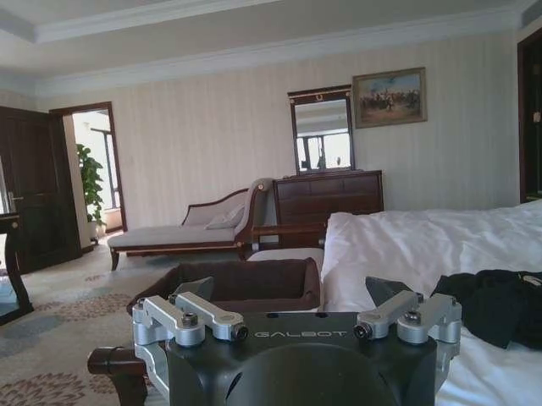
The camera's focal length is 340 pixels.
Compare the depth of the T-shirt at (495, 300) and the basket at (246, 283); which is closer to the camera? The T-shirt
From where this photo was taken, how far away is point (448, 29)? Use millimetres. 3638 mm
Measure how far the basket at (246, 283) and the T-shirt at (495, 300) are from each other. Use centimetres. 61.1 cm
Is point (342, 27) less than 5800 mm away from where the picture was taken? Yes
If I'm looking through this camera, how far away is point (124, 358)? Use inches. 25.2 in
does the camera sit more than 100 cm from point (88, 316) Yes
